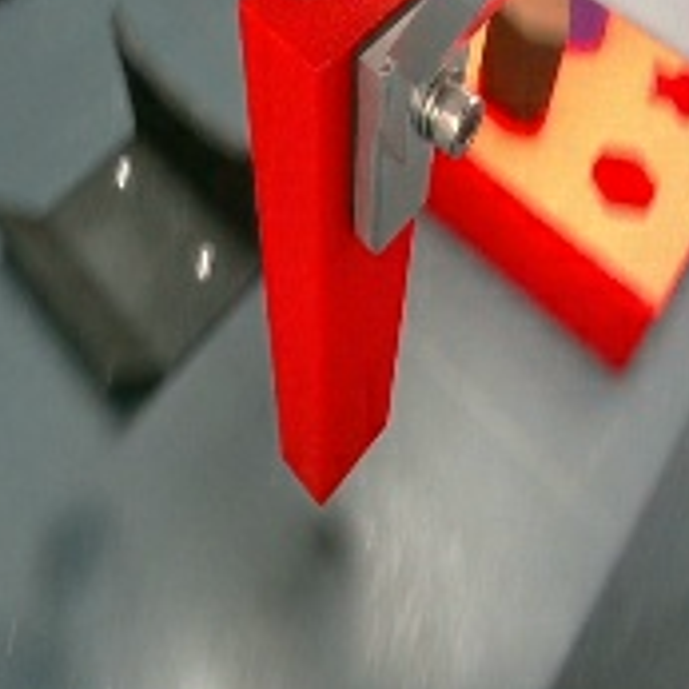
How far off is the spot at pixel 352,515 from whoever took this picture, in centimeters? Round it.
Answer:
about 30 cm
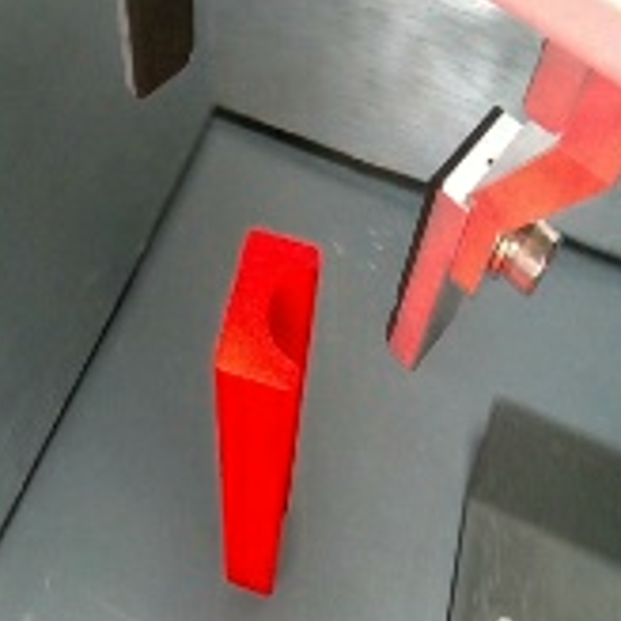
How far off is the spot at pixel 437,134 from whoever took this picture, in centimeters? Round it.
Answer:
about 39 cm
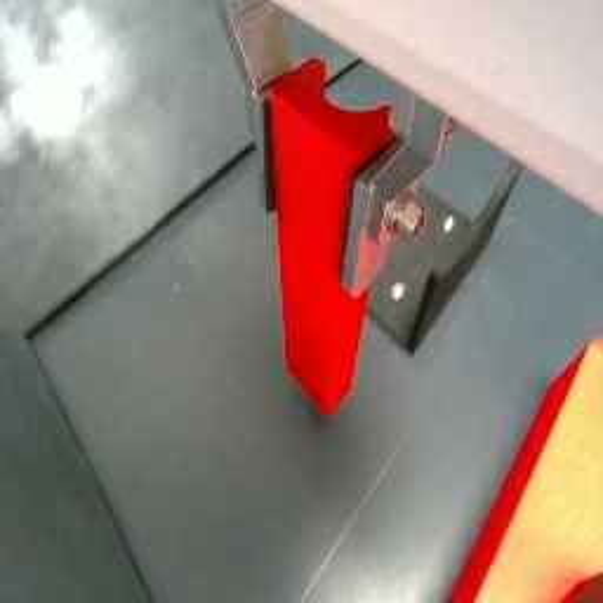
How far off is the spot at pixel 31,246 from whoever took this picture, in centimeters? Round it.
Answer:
about 29 cm
